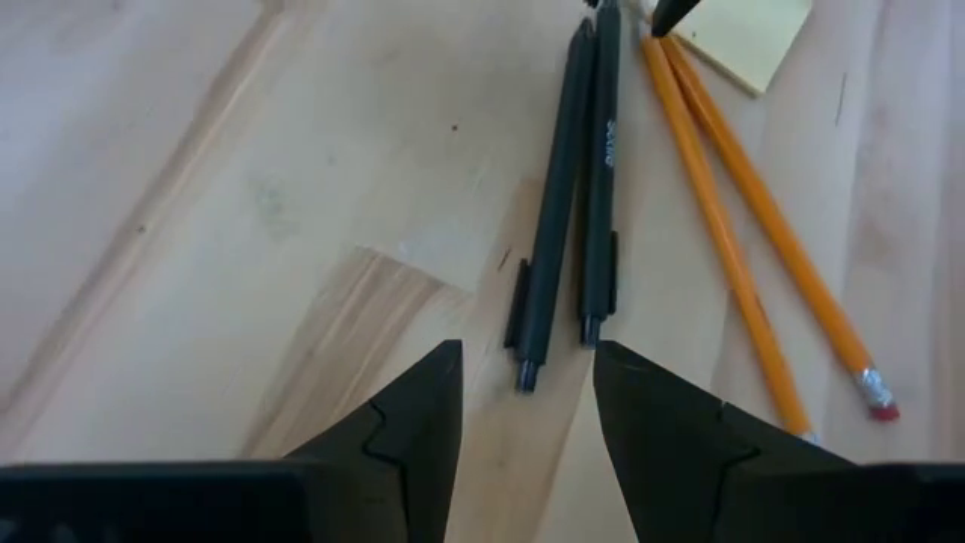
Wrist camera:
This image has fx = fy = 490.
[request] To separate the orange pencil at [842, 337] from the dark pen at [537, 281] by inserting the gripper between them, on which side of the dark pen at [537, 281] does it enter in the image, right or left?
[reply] right
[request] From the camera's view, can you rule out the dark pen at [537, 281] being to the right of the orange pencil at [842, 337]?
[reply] yes
